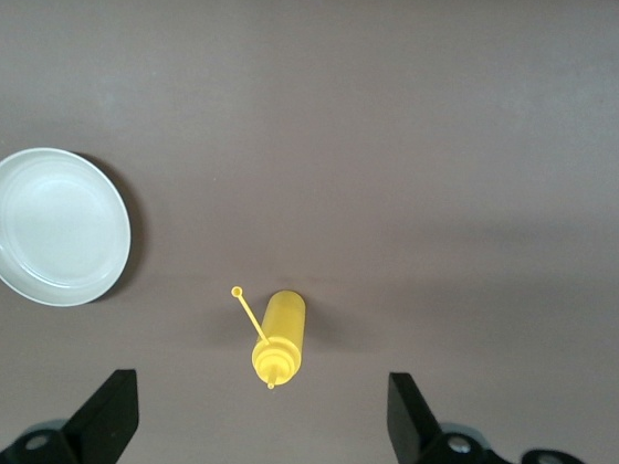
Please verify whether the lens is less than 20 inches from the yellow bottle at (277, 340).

yes

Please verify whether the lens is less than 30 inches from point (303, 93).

yes

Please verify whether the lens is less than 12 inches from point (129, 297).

no

